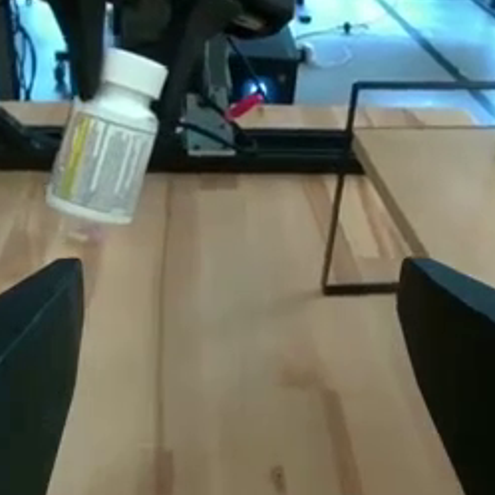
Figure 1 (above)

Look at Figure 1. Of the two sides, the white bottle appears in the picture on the left.
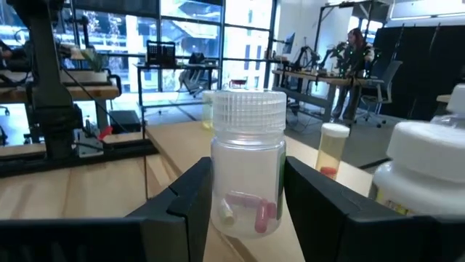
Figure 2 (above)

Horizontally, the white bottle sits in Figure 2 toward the right.
